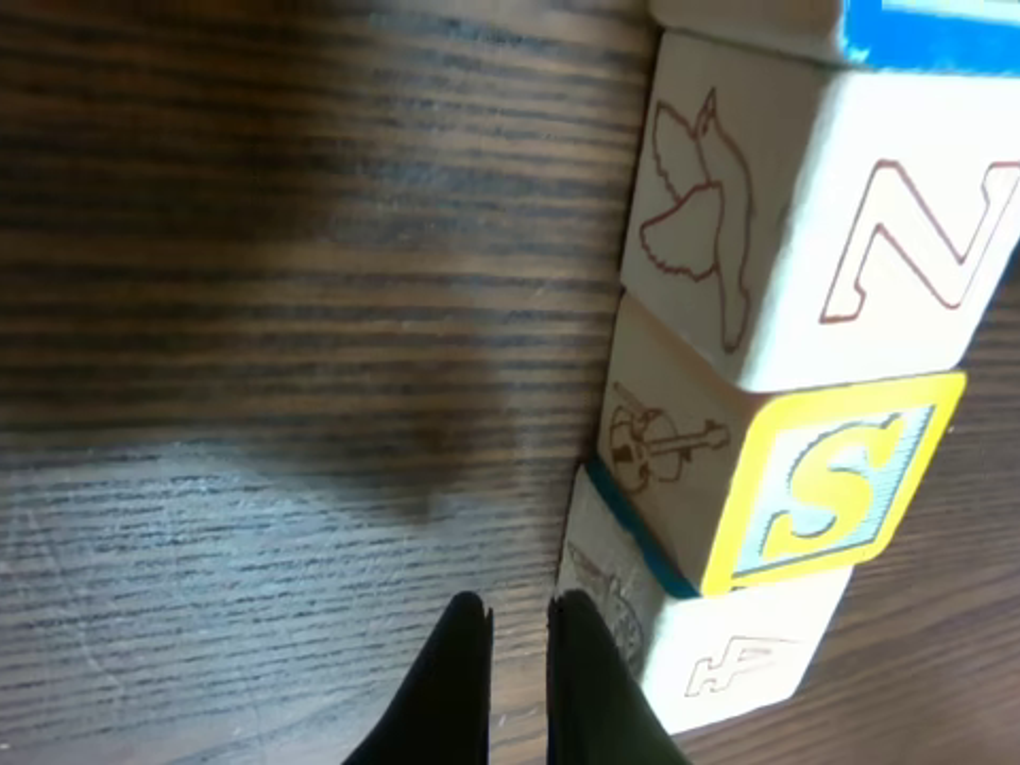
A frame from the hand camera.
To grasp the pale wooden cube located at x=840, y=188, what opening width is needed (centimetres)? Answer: I'd estimate 4 centimetres.
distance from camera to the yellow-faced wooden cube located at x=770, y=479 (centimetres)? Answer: Depth: 8 centimetres.
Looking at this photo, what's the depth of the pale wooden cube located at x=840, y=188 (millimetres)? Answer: Roughly 59 millimetres.
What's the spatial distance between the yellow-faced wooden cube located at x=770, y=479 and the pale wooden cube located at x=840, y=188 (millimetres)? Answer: Straight line: 33 millimetres.
